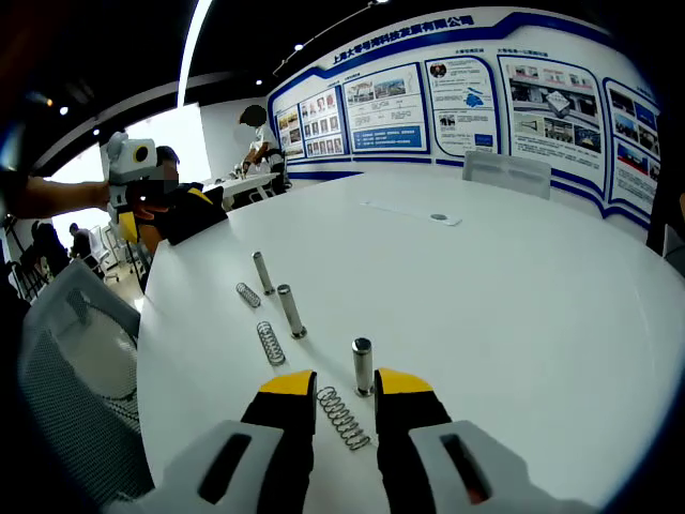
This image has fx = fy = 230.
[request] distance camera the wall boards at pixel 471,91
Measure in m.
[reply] Looks like 1.350 m.
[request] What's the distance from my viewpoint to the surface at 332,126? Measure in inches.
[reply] 114.2 in, roughly.
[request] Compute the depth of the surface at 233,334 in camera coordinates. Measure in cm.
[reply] It's 21.8 cm away.
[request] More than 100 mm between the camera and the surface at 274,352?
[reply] Yes
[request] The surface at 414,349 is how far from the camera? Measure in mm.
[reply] It's about 184 mm away.
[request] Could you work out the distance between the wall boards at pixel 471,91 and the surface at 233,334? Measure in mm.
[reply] About 2356 mm.
